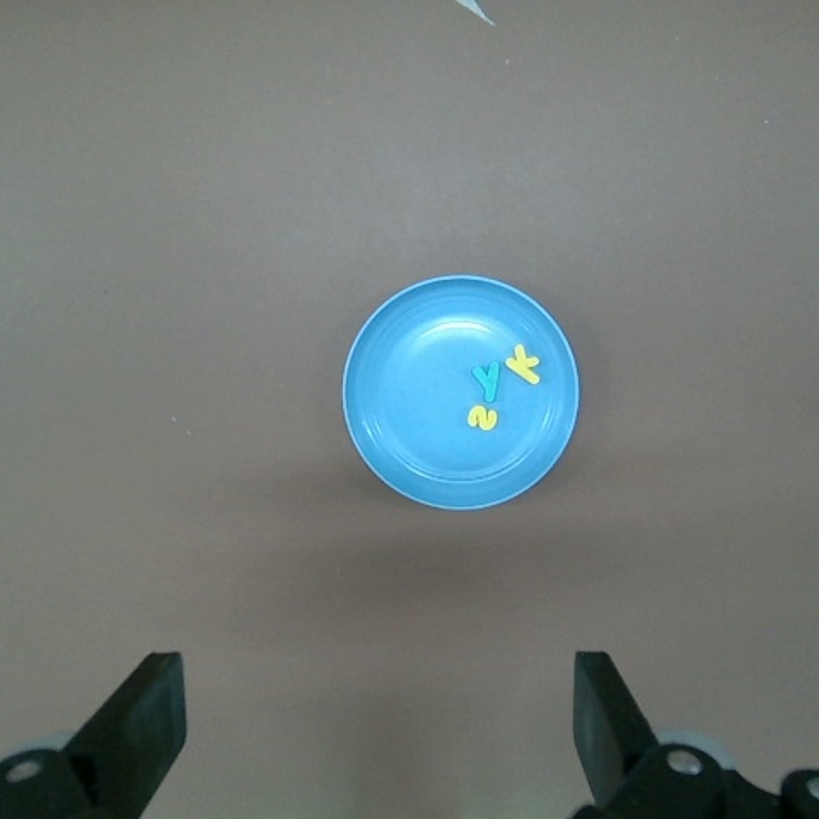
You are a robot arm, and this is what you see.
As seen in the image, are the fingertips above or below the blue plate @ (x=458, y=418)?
below

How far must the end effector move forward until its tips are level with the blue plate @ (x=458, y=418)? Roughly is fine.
16 inches

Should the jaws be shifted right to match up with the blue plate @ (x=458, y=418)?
yes

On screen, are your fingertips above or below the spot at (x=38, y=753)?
above

